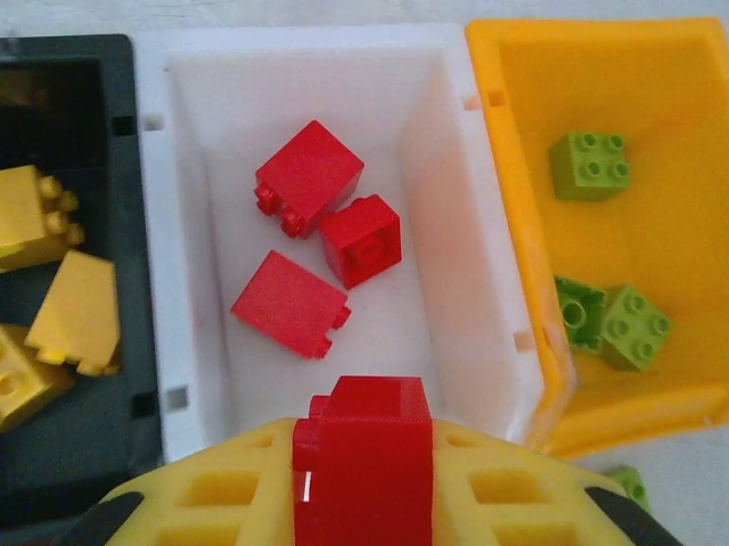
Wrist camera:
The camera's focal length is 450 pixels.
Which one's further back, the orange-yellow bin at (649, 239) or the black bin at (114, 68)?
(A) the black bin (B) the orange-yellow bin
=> (B)
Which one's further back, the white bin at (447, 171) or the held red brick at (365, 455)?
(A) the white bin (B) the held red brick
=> (A)
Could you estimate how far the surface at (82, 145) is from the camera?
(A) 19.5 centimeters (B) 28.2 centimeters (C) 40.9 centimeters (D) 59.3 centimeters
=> (A)
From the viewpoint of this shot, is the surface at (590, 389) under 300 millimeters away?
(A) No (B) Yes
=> (B)
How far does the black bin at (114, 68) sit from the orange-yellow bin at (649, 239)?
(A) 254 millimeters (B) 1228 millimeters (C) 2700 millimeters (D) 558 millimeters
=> (A)
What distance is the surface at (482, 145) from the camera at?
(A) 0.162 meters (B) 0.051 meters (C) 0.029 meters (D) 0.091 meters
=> (A)
